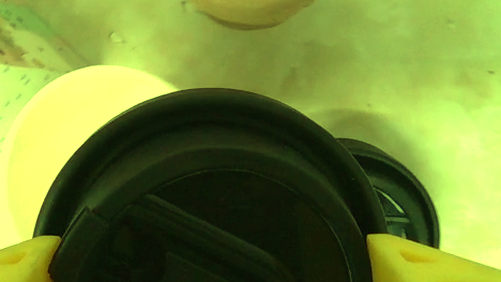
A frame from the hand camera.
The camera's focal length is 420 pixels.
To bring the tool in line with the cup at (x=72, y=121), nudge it left.
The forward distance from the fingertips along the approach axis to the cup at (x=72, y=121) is 0.086m.
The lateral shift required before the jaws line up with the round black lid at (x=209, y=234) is 0.001m left.
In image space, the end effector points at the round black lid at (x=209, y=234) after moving up.
